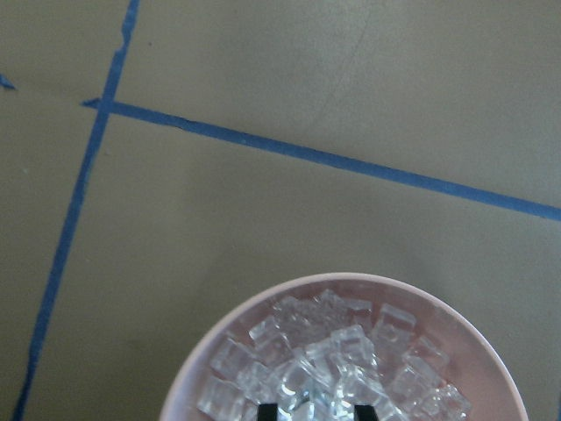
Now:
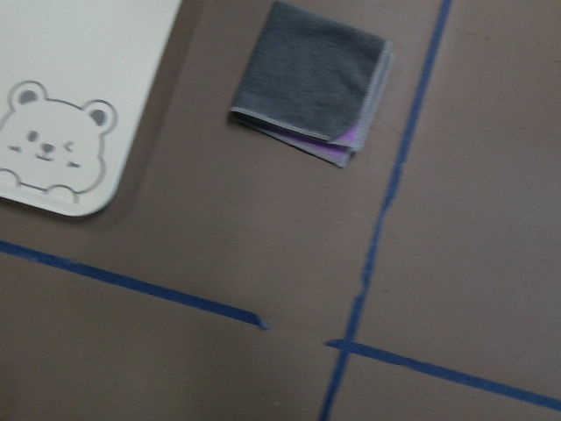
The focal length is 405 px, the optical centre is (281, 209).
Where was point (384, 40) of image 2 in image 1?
out of view
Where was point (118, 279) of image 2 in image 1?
out of view
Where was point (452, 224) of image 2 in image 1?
out of view
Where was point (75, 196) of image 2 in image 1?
out of view
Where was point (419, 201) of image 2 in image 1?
out of view
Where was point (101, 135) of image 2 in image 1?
out of view
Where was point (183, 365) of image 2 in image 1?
out of view
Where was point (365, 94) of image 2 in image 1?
out of view
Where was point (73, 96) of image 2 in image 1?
out of view
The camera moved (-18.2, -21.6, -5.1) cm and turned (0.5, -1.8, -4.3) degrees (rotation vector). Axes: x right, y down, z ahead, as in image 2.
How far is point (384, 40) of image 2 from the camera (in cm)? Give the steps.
Same point in image 1: out of view, so can't triangulate
Depth ≈ 39.6 cm
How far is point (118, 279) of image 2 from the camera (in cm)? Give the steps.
Same point in image 1: out of view, so can't triangulate
Depth ≈ 37.1 cm
